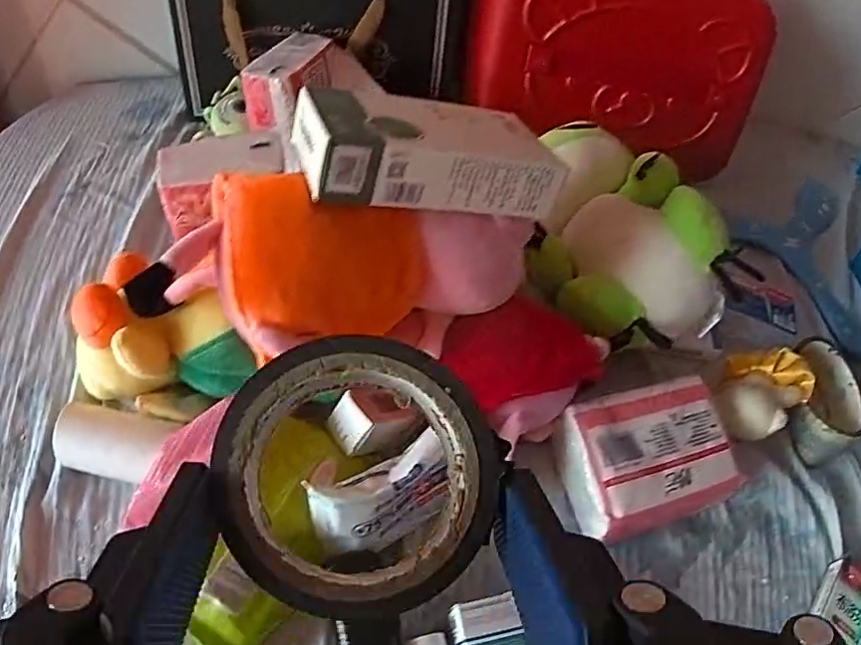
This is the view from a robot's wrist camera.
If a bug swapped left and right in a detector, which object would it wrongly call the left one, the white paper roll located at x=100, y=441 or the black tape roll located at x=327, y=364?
The black tape roll.
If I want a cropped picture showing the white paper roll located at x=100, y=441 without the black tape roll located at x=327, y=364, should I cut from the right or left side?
Right.
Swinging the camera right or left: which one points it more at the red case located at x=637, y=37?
Right.
